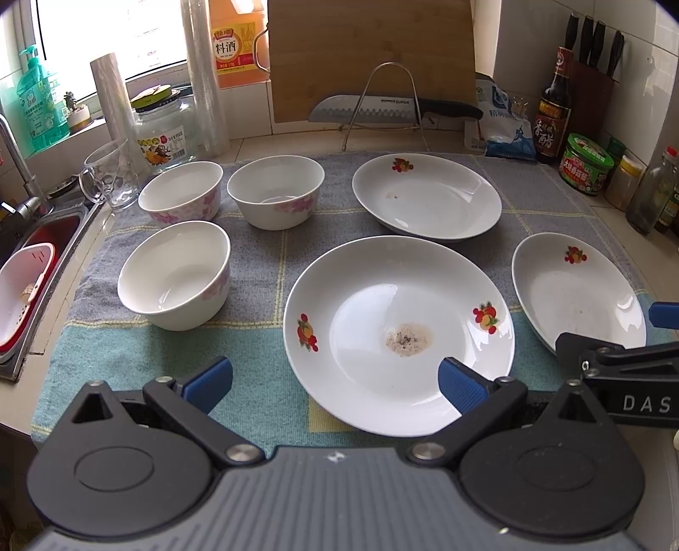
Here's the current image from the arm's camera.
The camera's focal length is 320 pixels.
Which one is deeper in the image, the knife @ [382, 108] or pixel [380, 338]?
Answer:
The knife @ [382, 108].
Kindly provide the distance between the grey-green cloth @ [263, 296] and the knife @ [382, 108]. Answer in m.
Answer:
Around 0.362 metres.
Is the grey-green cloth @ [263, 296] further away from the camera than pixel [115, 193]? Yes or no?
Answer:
No.
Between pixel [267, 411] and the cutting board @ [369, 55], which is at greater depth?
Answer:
The cutting board @ [369, 55].
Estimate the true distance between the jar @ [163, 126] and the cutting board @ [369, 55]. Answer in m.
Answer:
Around 0.345 metres.
